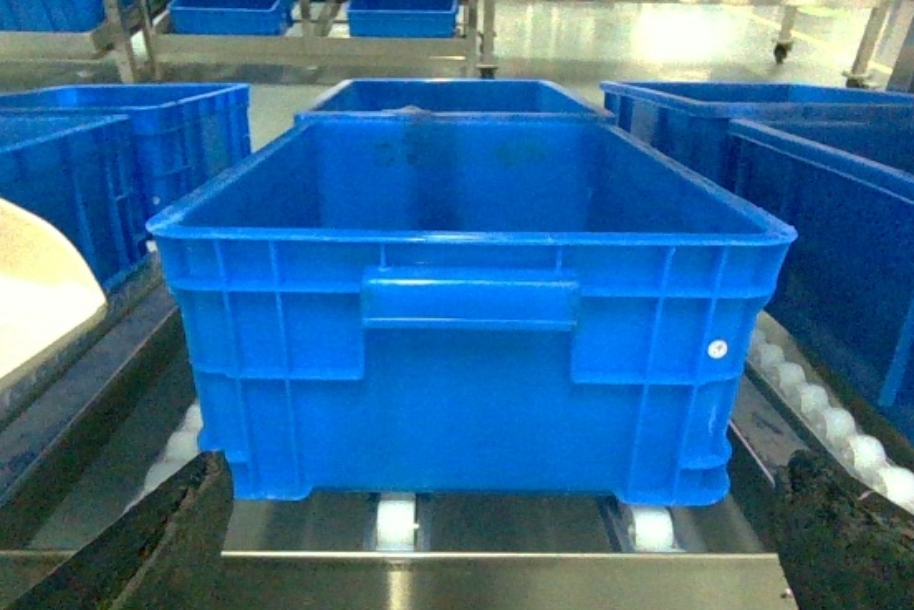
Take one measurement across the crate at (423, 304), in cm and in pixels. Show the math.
True span ≈ 29.6 cm
Edges: (176, 300), (761, 310)
Apparent span = √((761 - 176)² + (310 - 300)²) = 585 px
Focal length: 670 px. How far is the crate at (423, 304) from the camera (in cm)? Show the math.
Depth = focal length · true span / apparent span = 670 · 29.6 / 585 = 33.9 cm
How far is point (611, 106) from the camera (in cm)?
102.7
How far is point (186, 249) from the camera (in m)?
0.32
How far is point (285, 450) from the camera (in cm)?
37.1
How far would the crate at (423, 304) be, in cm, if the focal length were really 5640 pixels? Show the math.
Depth = focal length · true span / apparent span = 5640 · 29.6 / 585 = 285.4 cm
